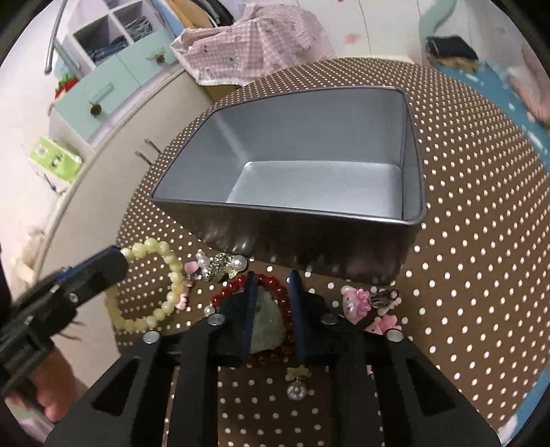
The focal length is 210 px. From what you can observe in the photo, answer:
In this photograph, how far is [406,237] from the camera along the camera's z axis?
60mm

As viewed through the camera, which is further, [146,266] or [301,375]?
[146,266]

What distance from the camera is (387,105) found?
99 mm

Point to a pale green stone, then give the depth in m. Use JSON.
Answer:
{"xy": [270, 327], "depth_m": 0.107}

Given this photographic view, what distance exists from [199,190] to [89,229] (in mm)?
698

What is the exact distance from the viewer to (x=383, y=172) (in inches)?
5.67

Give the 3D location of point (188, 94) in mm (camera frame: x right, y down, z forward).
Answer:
(-409, -667, 844)

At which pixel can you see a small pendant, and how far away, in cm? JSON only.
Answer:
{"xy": [297, 389], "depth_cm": 9.7}

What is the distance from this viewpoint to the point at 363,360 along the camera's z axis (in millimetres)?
52

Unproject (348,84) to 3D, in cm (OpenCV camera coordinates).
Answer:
(10.9, -20.3, 23.3)

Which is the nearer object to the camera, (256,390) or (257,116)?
(256,390)

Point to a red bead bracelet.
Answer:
(237, 285)

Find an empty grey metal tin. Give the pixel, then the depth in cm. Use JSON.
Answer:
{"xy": [309, 165], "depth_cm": 17.2}

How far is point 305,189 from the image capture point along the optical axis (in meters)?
0.16

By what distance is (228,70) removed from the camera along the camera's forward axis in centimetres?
76.0

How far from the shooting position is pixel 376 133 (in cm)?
12.2

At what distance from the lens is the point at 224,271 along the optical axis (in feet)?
0.50

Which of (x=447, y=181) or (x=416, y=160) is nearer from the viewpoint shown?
(x=416, y=160)

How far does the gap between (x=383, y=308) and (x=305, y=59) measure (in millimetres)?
1165

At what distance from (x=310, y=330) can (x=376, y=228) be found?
0.139 feet

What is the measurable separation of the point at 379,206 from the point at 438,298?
0.07 metres
